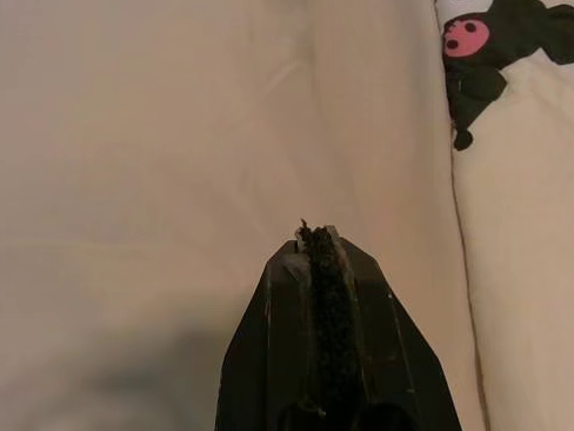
**How far do you reckon the spot at (402, 258) is from the spot at (432, 211), in millimetres?**
47 mm

**Between the spot at (500, 425) and the spot at (182, 70), what's the distance, in millimetres?**
283 mm

**What's the camera's distance to the spot at (500, 425), in millimetres?**
306 mm

**how far away is the spot at (402, 258) from the camera in this shot
Measure in millimetres.**
355 mm

**Between the spot at (255, 418) and the spot at (432, 211), which is further from where the shot was taken?**
the spot at (432, 211)

**The spot at (269, 212) or the spot at (167, 312), which one's closer?**
the spot at (167, 312)

**Find the real distance, not the image one, between the spot at (167, 312) and the spot at (269, 212). Measure in millimetres.**
63 mm

**Could you estimate how far the spot at (182, 70) is from the camera, in millimetres?**
228 mm

